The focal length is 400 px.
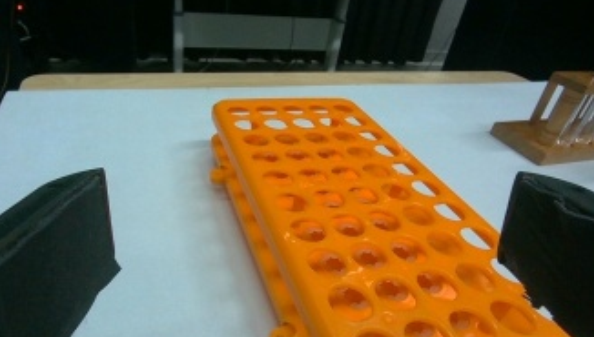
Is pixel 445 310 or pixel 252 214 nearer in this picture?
pixel 445 310

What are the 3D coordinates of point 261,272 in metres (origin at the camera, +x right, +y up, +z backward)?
(-0.020, -0.056, -0.213)

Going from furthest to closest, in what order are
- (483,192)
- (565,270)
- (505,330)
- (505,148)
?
(505,148) → (483,192) → (505,330) → (565,270)

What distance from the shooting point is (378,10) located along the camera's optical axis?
2.478 meters

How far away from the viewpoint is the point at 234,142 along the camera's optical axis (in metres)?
0.257

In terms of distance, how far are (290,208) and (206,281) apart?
63 millimetres

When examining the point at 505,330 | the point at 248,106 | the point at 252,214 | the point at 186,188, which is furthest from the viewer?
the point at 248,106

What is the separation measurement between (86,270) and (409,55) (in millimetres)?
2931

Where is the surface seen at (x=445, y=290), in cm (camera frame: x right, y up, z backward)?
(6.7, -5.5, -18.3)

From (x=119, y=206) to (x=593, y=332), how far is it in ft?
0.830

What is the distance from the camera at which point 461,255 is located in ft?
0.660

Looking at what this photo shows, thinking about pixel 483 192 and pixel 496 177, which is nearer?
pixel 483 192

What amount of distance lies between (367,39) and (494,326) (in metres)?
2.588

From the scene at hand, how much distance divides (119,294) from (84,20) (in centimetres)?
178.5

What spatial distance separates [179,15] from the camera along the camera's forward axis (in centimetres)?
160.5

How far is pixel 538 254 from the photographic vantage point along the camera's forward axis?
0.261ft

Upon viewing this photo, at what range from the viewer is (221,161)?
0.946ft

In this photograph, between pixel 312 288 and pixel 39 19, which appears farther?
pixel 39 19

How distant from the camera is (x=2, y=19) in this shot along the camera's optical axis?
1.118 metres

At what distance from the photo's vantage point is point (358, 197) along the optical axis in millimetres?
237

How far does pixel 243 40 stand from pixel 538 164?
1605 millimetres

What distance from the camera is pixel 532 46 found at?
1420mm

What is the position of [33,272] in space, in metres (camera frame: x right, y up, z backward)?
(-0.041, -0.016, -0.058)
